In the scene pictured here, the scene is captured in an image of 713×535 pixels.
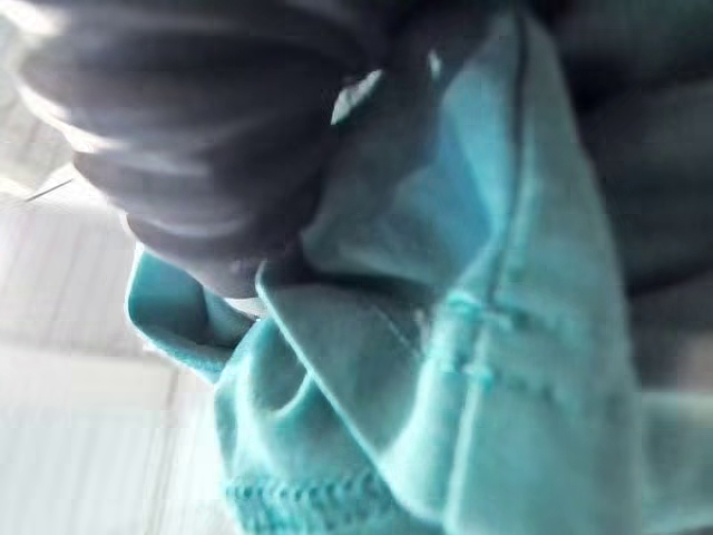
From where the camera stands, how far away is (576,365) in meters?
0.060

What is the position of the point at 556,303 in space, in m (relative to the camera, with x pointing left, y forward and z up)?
(-0.039, 0.063, -0.003)

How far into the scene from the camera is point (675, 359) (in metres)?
0.067

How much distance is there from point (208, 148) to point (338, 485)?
74 mm

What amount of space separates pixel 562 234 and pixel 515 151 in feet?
0.059

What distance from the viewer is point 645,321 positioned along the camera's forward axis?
0.076m

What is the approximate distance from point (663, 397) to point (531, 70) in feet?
0.214

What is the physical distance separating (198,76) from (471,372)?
0.071 m

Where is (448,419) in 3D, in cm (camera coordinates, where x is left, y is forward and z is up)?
(-2.0, 6.5, -2.5)

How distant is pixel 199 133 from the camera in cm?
6.7

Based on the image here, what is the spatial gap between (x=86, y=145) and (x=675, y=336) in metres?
0.129

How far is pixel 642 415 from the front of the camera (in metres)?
0.062

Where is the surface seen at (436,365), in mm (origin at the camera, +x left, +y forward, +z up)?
(-19, 69, -16)

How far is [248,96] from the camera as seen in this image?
6.4 centimetres

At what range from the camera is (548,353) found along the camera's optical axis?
0.202 ft

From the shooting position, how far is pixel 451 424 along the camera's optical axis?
0.065 meters

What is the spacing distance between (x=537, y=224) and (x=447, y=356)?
0.030 meters

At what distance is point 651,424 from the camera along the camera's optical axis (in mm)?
65
